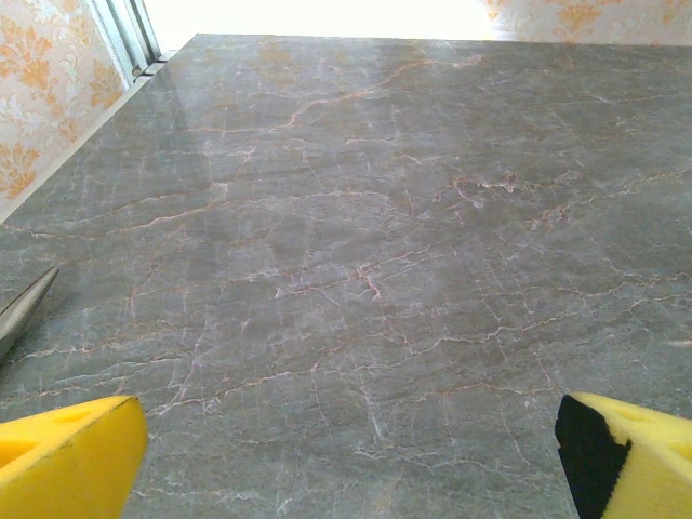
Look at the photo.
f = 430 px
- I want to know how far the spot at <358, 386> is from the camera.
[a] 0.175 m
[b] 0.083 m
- [a]
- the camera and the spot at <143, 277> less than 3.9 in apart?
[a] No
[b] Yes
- [a]
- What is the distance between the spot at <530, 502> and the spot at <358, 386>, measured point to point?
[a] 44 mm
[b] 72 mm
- [b]
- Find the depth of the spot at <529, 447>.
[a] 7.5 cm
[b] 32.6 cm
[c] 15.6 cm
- [c]
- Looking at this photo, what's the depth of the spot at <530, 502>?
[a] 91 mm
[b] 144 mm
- [b]
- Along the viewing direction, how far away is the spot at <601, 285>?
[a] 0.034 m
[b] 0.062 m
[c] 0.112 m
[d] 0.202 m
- [d]
